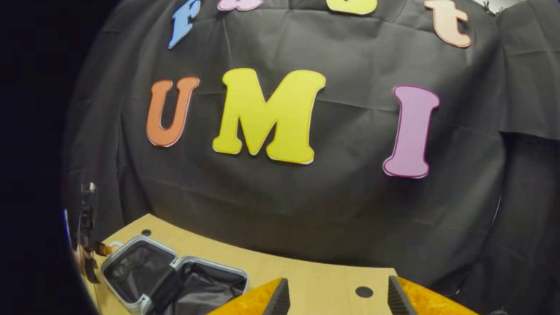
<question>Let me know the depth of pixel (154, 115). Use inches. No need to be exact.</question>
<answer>I'd say 38 in.</answer>
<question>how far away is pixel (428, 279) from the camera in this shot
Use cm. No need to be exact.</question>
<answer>Approximately 72 cm.</answer>
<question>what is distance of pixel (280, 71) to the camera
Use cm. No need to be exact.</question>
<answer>Looks like 80 cm.</answer>
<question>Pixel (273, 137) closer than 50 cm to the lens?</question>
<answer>no</answer>
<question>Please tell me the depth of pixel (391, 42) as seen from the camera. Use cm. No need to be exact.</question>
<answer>That's 71 cm.</answer>
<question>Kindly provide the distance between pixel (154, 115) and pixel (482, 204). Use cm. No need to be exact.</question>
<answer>142 cm</answer>
